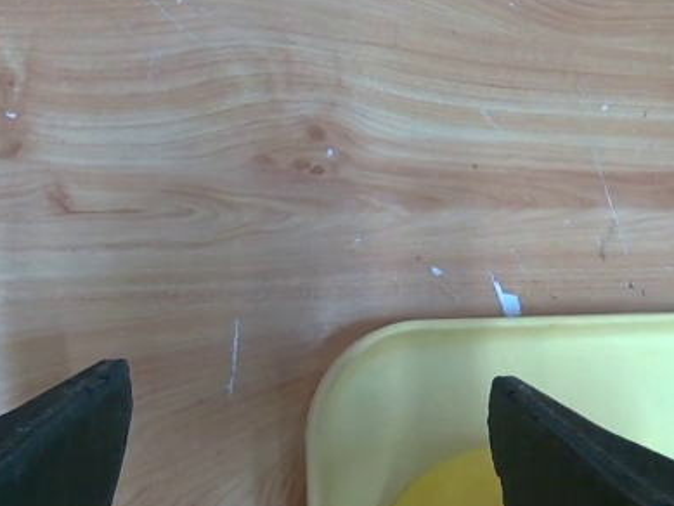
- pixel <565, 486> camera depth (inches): 4
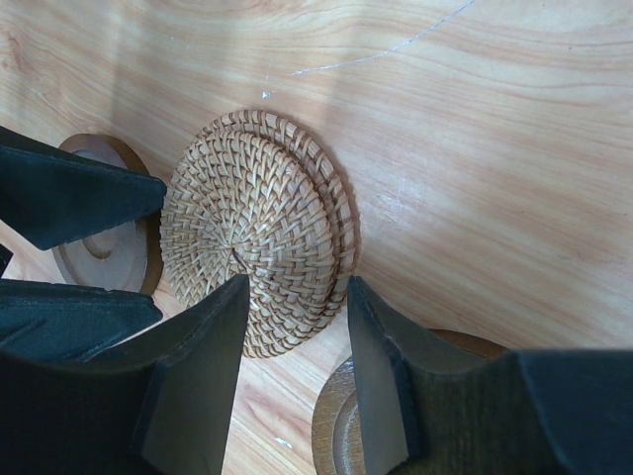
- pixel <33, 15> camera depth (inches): 10
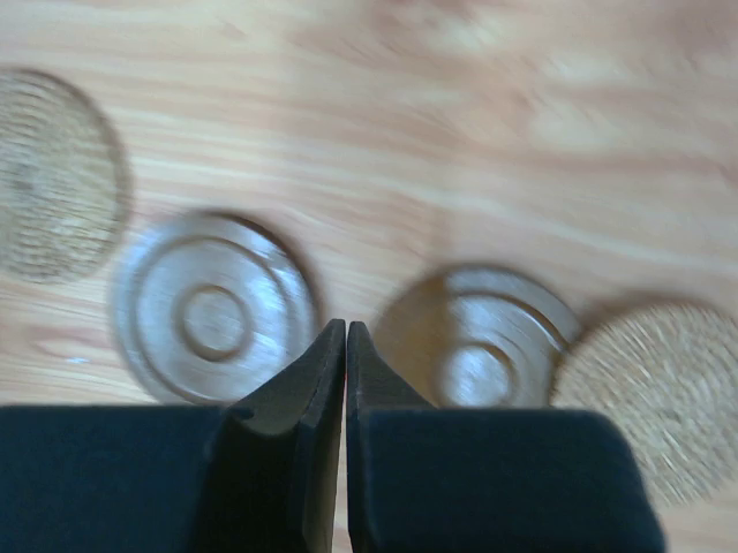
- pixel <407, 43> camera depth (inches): 8
